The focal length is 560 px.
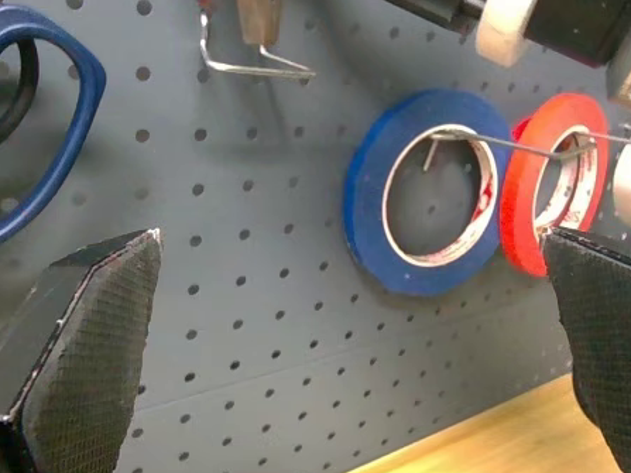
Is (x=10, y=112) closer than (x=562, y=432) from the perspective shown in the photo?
Yes

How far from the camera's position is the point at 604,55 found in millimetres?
137

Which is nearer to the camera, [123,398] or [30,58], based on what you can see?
[123,398]

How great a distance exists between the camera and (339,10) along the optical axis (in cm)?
25.0

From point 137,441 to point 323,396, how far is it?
119 millimetres

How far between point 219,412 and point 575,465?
10.44 inches

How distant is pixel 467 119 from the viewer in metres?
0.306

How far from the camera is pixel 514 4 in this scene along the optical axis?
13.3 centimetres

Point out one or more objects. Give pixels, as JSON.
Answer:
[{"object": "wire hook", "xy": [257, 71]}]

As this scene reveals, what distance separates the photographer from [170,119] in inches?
8.93

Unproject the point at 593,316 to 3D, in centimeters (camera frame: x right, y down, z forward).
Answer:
(4.5, 1.3, 9.2)

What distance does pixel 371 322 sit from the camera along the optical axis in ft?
1.165

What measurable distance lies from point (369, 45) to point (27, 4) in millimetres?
151

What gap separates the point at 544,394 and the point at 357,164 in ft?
0.984

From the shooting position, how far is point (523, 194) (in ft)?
1.109

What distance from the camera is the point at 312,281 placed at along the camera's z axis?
1.014 ft

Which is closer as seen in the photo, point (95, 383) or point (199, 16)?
point (95, 383)

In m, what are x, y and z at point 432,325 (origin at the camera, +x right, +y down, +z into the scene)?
(0.081, 0.062, 0.395)
